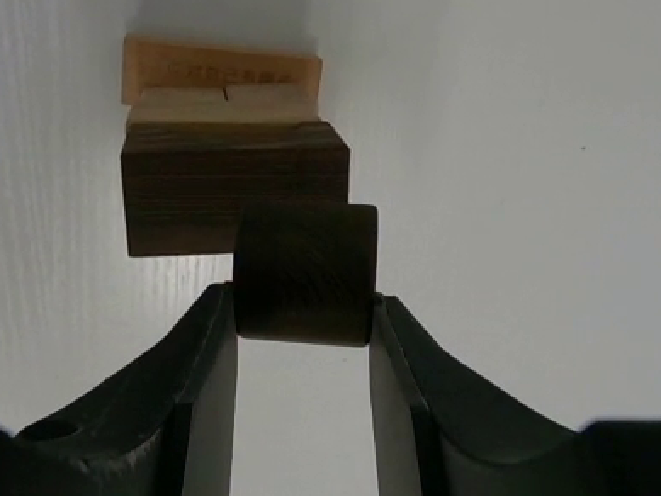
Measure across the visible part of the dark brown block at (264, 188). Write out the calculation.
Actual size ≈ 5.9 cm
Edges: (125, 190), (347, 188)
Size in pixels = √((347 − 125)² + (190 − 188)²) = 222 px
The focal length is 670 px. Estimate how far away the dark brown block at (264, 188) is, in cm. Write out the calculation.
Distance from the camera = focal length × actual size ÷ size in pixels = 670 × 5.9 ÷ 222 = 17.8 cm
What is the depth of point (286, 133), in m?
0.189
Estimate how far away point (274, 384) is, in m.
0.325
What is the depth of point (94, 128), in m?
0.265
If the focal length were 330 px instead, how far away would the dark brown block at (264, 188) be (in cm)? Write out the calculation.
Distance from the camera = focal length × actual size ÷ size in pixels = 330 × 5.9 ÷ 222 = 8.8 cm
